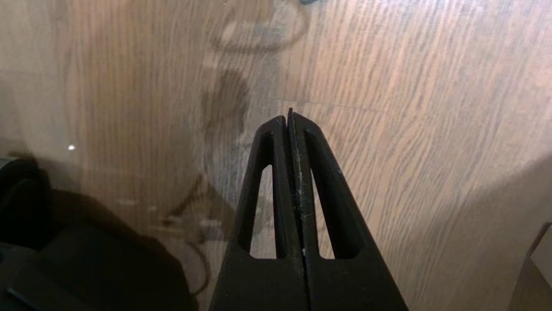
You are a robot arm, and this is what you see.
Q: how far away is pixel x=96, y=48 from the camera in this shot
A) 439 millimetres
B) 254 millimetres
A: A) 439 millimetres
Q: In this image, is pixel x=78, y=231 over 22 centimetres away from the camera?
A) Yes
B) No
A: A) Yes
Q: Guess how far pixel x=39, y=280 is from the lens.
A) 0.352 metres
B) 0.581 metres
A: A) 0.352 metres
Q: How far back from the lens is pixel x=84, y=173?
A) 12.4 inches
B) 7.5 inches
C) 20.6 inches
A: C) 20.6 inches
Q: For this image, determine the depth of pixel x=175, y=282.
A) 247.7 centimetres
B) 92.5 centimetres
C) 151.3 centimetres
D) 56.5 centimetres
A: D) 56.5 centimetres
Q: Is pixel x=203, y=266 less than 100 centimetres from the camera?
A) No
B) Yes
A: B) Yes
